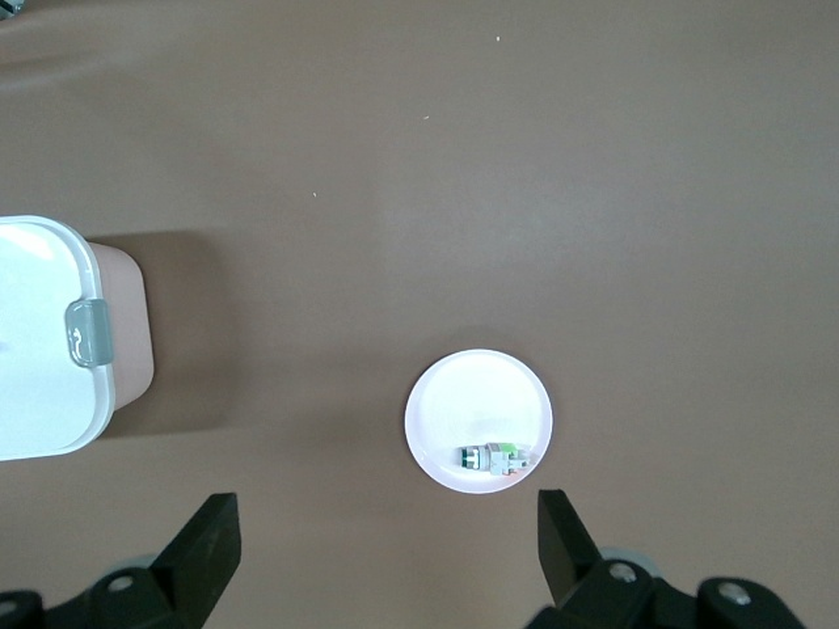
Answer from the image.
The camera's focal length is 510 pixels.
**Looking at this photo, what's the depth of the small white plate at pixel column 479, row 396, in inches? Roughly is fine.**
25

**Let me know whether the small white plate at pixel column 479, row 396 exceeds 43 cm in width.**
No

